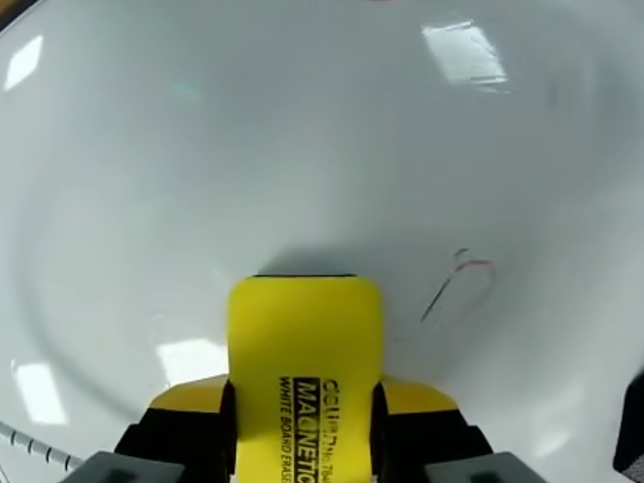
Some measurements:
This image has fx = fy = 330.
From the lens, pixel 438,157 is about 13 centimeters away.
The distance between the lens and the yellow eraser located at 305,405 is 9 centimeters.
In this image, the depth of pixel 354,399 is roughly 9 centimeters.
The camera sees pixel 39,335 at a depth of 12 centimeters.
Pixel 99,214 lies at roughly 13 centimeters from the camera.
The z-distance from the camera to pixel 336,244 is 13 centimeters.
Pixel 269,116 is at a depth of 13 centimeters.
